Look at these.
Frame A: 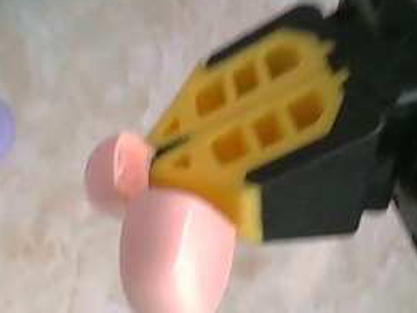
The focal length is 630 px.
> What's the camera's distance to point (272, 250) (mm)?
About 476 mm.
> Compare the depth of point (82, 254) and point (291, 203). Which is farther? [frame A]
Point (82, 254).
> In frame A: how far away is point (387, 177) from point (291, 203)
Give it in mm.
About 33 mm.
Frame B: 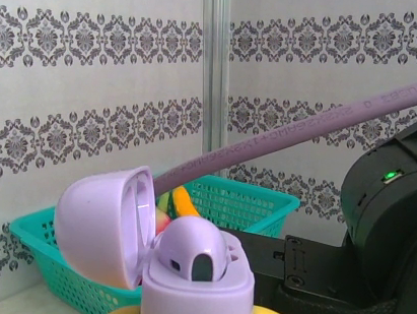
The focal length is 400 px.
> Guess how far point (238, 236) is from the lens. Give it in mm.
About 193 mm.
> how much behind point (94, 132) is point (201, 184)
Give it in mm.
About 115 mm.
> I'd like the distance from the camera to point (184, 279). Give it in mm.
About 66 mm.
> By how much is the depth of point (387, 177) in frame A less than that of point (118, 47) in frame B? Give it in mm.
427 mm.
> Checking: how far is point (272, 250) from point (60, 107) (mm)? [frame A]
About 188 mm.
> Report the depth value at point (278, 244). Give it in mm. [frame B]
About 194 mm.
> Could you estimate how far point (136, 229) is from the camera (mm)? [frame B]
About 80 mm.
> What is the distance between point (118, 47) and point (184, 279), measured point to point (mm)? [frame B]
About 597 mm.
